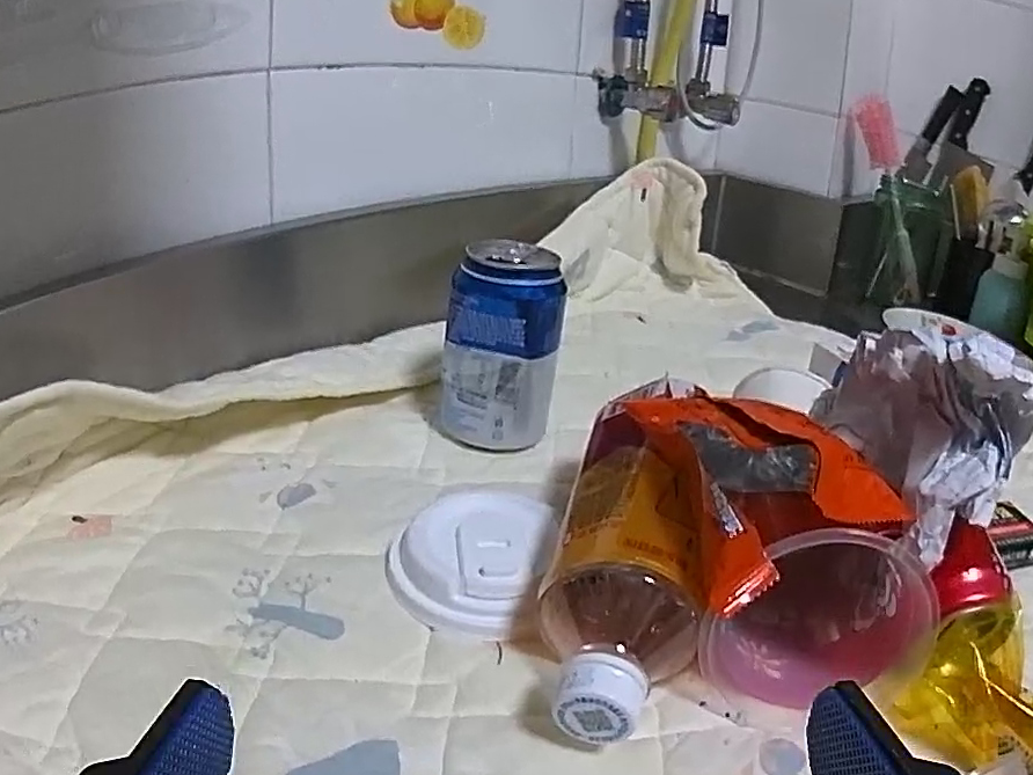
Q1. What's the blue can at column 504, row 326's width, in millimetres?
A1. Approximately 63 mm.

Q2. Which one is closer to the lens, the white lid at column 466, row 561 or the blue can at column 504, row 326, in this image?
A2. I'd say the white lid.

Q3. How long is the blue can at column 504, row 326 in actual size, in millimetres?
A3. 119 mm or so.

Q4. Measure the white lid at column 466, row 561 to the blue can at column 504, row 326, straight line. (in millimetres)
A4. Roughly 137 mm in a straight line.

